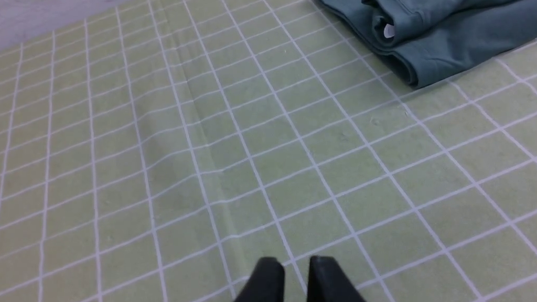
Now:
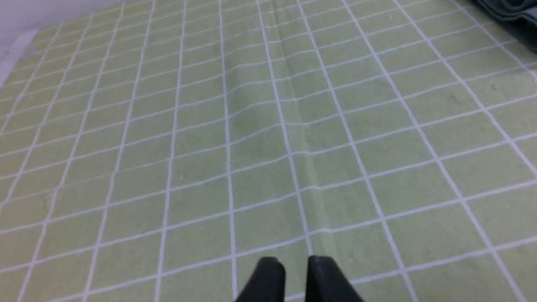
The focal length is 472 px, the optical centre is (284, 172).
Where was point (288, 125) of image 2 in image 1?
[203, 174]
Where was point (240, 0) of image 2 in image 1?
[142, 35]
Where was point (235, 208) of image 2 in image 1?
[163, 265]
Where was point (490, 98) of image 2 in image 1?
[372, 133]
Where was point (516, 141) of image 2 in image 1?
[394, 174]
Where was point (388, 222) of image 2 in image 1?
[297, 262]
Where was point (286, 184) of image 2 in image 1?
[208, 235]
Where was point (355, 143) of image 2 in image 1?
[264, 187]
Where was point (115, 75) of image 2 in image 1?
[25, 130]
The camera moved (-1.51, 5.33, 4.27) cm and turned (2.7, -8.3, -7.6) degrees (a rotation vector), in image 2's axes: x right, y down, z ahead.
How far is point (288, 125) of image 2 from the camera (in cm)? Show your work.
In image 1: (203, 174)
Lens distortion: small
Corrected for the turn = (203, 174) rotated by (-2.7, 8.3, 7.6) degrees = (271, 190)
Parallax in y = 190 - 125 = 65 px
Pixels from centre = 190 - 172 = 18 px
Depth = (focal length * move down - pixels from centre * move ahead) / parallax = (472 * 5.33 - 18 * 4.27) / 65 = (2515.76 - 76.86) / 65 = 2438.9 / 65 = 37.5 cm
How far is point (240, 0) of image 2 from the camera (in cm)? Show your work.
In image 1: (142, 35)
Lens distortion: small
Corrected for the turn = (142, 35) rotated by (-2.7, 8.3, 7.6) degrees = (232, 50)
Parallax in y = 50 - 0 = 50 px
Pixels from centre = 50 - 172 = -122 px
Depth = (focal length * move down - pixels from centre * move ahead) / parallax = (472 * 5.33 - (-122) * 4.27) / 50 = (2515.76 - (-520.94)) / 50 = 3036.7 / 50 = 60.7 cm
